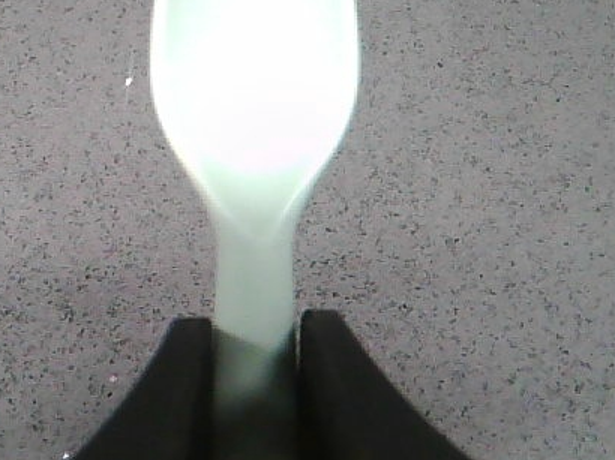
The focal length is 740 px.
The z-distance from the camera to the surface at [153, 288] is 35.9 cm.
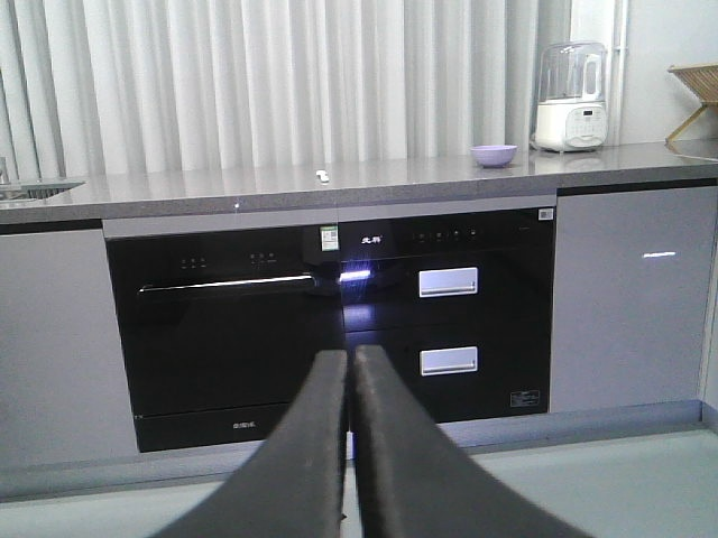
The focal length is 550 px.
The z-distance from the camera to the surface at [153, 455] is 155.3 cm.
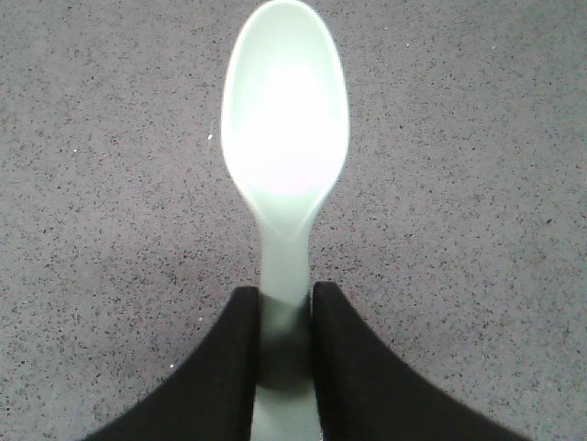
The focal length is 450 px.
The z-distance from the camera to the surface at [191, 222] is 37.1 cm.
